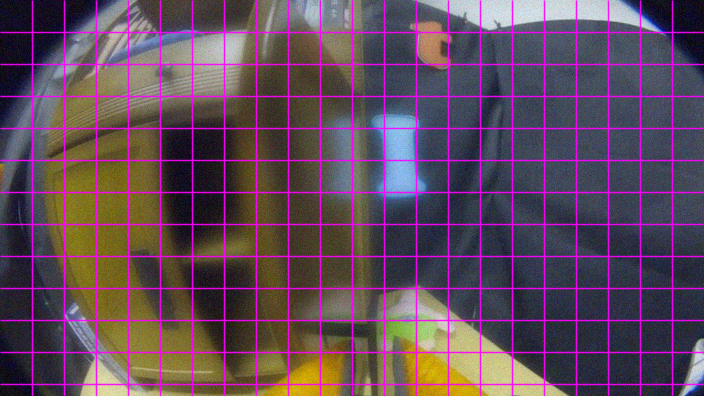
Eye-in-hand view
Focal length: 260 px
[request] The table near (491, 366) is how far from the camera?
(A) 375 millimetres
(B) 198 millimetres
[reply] A
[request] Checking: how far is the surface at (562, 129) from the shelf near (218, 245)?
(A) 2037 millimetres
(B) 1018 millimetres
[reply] B
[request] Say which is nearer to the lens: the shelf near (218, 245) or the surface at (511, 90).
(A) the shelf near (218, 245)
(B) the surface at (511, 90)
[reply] A
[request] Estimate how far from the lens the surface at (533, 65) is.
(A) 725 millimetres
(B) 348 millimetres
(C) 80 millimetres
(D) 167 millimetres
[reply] A
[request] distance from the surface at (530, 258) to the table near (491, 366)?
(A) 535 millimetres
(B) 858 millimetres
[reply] A
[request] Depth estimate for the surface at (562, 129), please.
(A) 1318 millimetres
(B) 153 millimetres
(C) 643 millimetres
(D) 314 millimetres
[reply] C
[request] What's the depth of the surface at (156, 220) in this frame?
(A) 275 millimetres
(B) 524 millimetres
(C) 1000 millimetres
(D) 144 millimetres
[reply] A
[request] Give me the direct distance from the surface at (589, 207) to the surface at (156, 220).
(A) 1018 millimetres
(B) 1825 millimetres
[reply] A
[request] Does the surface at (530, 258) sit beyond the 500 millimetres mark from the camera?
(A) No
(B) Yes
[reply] B
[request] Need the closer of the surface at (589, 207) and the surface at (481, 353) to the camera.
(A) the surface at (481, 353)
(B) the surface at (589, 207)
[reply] A
